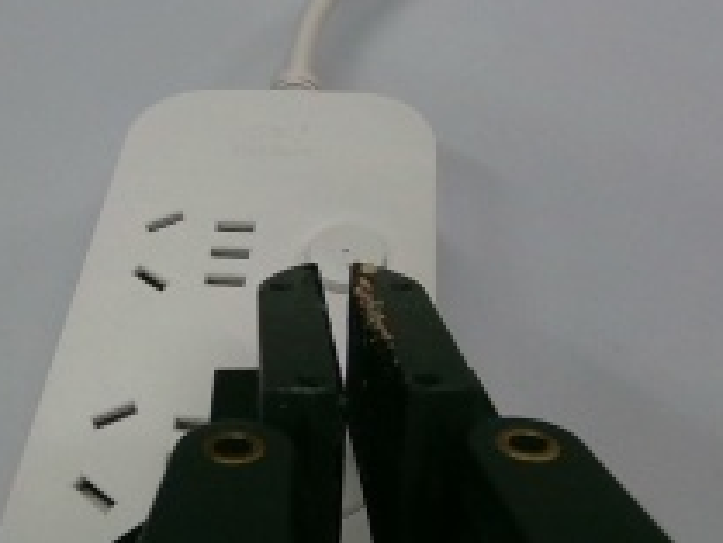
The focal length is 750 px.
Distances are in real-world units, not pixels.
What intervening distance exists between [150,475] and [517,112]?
0.473 ft

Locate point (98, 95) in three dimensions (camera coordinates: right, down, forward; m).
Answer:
(-0.078, -0.052, 0.217)

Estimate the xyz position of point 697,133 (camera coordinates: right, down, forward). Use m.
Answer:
(0.086, -0.036, 0.207)

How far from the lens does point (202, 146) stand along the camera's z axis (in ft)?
0.52

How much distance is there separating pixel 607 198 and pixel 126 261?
0.12m

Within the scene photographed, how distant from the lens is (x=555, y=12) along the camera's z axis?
9.42 inches

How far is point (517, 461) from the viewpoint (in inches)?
2.62

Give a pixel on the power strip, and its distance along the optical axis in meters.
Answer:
(188, 313), 0.133 meters

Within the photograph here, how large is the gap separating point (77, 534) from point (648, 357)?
11.9 centimetres

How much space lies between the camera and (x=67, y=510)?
11.1 cm

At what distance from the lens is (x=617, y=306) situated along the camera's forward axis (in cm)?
17.3

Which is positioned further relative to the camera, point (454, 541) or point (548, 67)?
point (548, 67)

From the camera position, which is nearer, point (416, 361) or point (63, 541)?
point (416, 361)

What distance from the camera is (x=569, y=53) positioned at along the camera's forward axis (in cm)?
22.7

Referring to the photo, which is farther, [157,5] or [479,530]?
[157,5]

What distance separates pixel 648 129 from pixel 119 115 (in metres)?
0.14

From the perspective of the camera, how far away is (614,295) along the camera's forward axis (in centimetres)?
17.5

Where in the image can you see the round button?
[347,247]

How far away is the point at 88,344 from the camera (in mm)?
129
